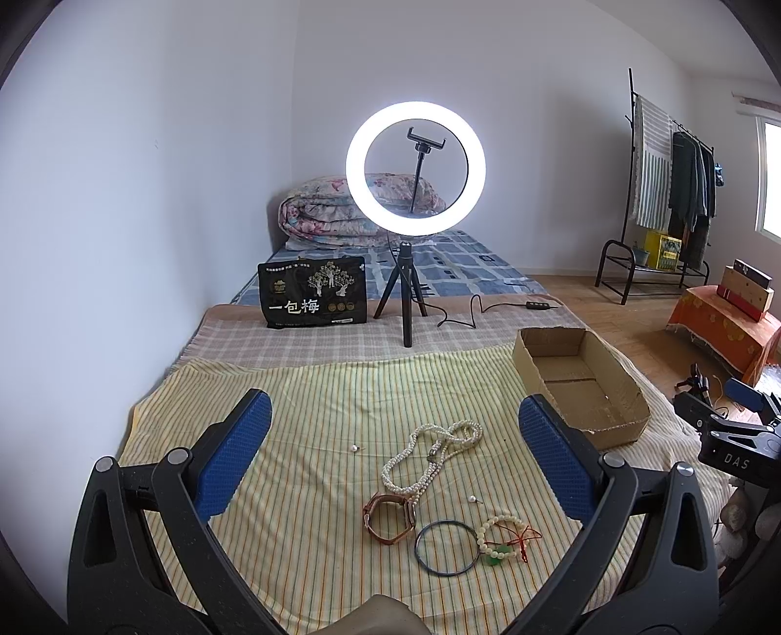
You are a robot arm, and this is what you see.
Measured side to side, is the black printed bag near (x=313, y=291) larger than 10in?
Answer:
no
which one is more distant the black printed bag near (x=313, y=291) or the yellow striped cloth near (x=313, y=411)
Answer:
black printed bag
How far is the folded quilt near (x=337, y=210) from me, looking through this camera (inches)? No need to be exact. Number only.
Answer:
48
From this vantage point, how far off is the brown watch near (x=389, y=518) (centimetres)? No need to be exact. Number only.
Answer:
27
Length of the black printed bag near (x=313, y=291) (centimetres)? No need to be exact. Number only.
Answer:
23
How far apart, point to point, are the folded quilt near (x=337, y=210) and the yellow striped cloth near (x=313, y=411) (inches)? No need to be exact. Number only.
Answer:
39
